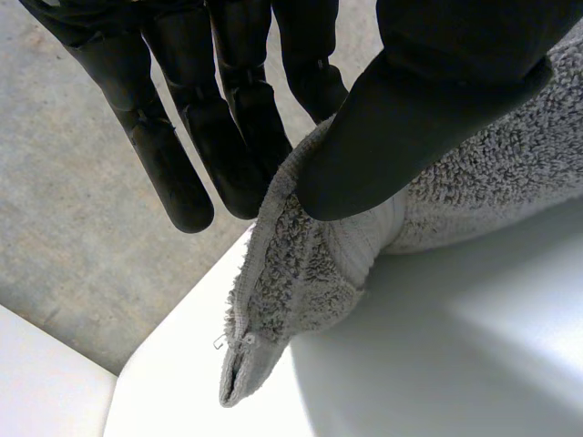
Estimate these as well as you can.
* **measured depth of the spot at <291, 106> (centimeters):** 61.9
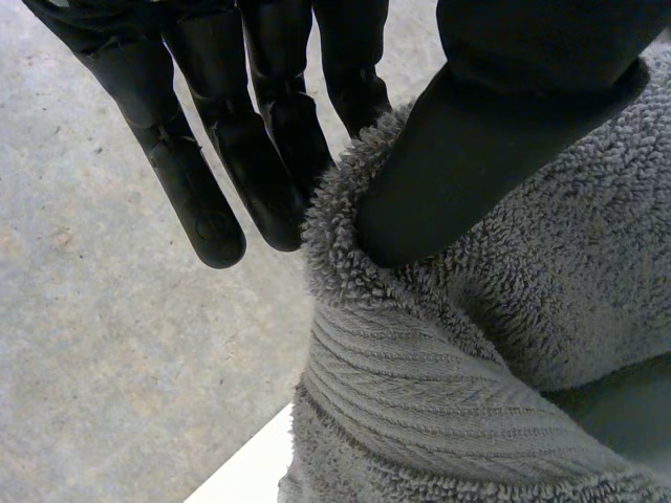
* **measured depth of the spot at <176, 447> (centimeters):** 61.0
